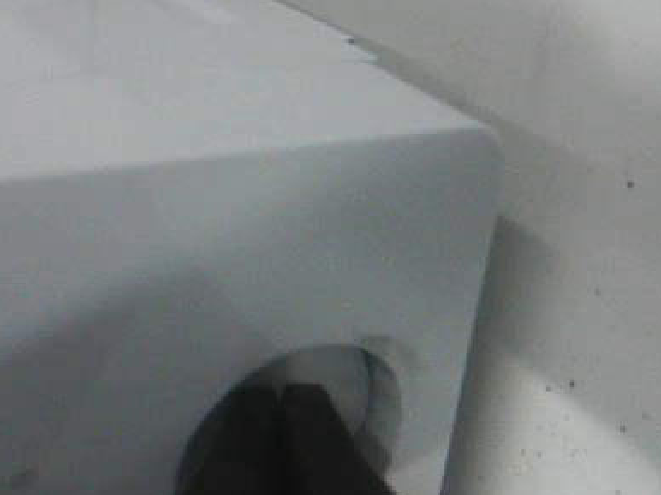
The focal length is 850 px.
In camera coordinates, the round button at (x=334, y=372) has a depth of 11.5 centimetres.
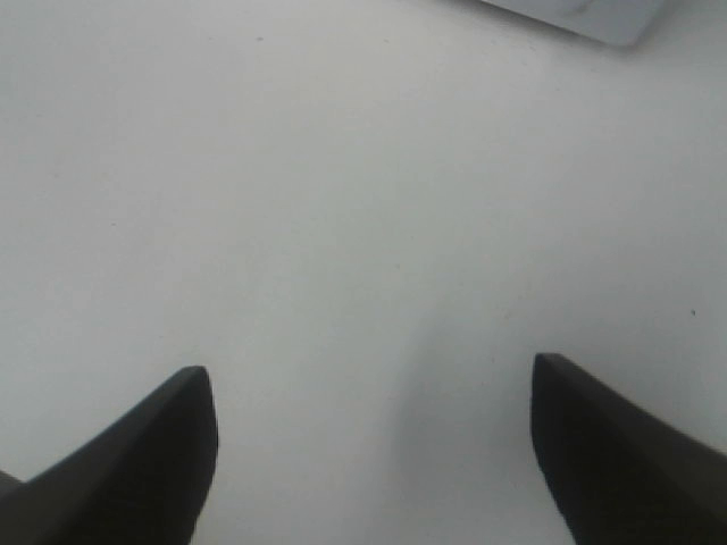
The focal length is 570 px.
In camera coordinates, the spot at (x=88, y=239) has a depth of 29.6 centimetres.
